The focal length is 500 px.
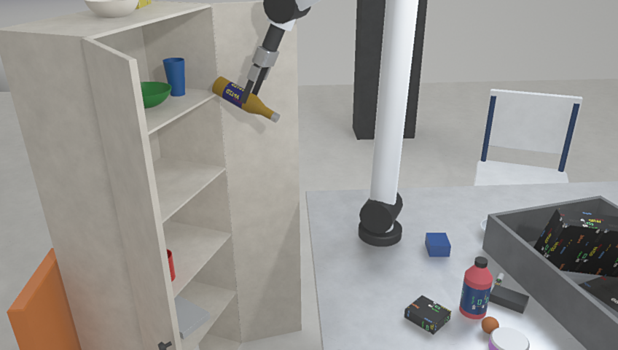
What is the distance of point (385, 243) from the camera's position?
152.5 centimetres

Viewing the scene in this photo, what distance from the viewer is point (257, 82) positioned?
1.61 m

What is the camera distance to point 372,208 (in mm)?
1497

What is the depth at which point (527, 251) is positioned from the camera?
4.341ft

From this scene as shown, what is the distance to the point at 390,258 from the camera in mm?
1483

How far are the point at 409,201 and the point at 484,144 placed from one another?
106.6 centimetres

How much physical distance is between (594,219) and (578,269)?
0.490ft

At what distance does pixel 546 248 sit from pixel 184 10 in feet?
3.84

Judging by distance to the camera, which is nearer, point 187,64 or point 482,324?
point 482,324

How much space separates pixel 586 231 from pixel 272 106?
1.02 metres

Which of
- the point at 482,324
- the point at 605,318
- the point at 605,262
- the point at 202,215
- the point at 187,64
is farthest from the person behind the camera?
the point at 202,215

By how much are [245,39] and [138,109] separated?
0.75m

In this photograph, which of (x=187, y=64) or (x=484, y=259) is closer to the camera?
(x=484, y=259)

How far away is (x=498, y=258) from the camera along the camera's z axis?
4.766 ft

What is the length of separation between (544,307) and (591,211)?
457 millimetres

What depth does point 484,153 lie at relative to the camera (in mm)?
2671

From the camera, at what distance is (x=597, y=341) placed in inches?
44.41

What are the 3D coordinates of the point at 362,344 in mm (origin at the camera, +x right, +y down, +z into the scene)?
(125, 396, 1180)

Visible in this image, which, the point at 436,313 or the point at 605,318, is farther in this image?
the point at 436,313

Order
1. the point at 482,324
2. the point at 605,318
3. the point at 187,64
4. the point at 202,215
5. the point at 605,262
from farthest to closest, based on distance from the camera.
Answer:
the point at 202,215, the point at 187,64, the point at 605,262, the point at 482,324, the point at 605,318

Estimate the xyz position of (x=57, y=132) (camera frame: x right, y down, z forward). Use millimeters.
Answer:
(-616, -104, 1236)

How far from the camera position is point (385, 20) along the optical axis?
1.28 metres

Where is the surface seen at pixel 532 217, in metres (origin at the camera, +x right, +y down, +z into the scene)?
(0.668, 0.128, 1.510)
